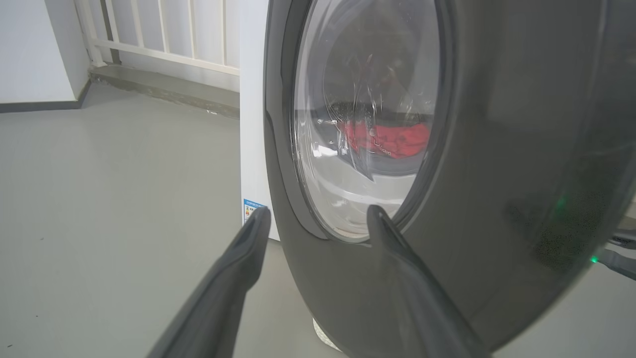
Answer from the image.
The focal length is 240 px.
Q: Distance, the surface at x=256, y=73 to the surface at x=70, y=201? Roughly is fine. Tell me briefly.
A: 758mm
Q: Distance, the surface at x=63, y=315 to the surface at x=120, y=200? Roughly is fine. Tell me briefly.
A: 388mm
Q: Distance, the surface at x=48, y=244 to the surface at x=61, y=331? Roughly is fine. Tell me briefly.
A: 278mm
Q: Please report the distance between the lens and the surface at x=120, y=200. Roughly is fine. Tell me briefly.
A: 762mm from the camera.
Q: Is the surface at x=256, y=73 or the surface at x=48, y=244 the nearer one? Tell me briefly.
A: Looks like the surface at x=256, y=73.
Q: How much distance separates the camera from the surface at x=61, y=331? Roughly is fine. Tell me briefly.
A: That's 445mm.
Q: Can you tell how much farther the camera is from the surface at x=112, y=199 than from the surface at x=63, y=315? Roughly is fine. Tell me briefly.
A: Roughly 290mm.
Q: In this picture, how far from the camera is the surface at x=70, y=201? Roughly is fine. Tell me briefly.
A: It's roughly 721mm from the lens.
